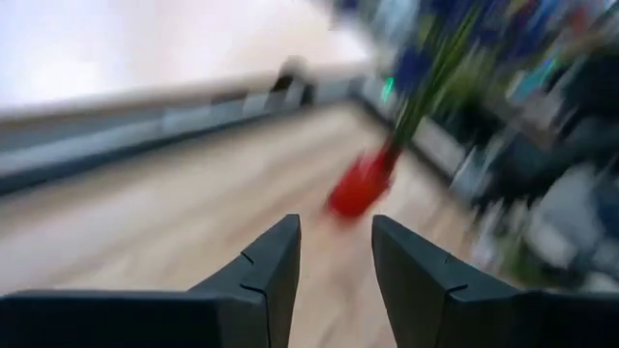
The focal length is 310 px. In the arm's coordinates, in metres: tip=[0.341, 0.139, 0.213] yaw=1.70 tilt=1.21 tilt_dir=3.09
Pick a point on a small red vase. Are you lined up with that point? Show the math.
Small red vase: pixel (360, 184)
Going straight down, the gripper lands: below the image
Gap right in the image: about 0.128 m
Gap up in the image: about 0.221 m
Image right, in the arm's axes = (cos(yaw), sin(yaw)) = (cos(1.70), sin(1.70)) = (-0.129, 0.992)
Image up, in the arm's axes = (-sin(yaw), cos(yaw)) = (-0.992, -0.129)
Move = gap right * image right + gap up * image up = 0.128 * (-0.129, 0.992) + 0.221 * (-0.992, -0.129) = (-0.236, 0.098) m
New position = tip + move = (0.341, 0.139) + (-0.236, 0.098) = (0.105, 0.237) m
Length of the move = sqrt((-0.236)^2 + 0.098^2) = 0.256 m
Lined up (within 0.02 m)? 0.256 >= 0.02, so no
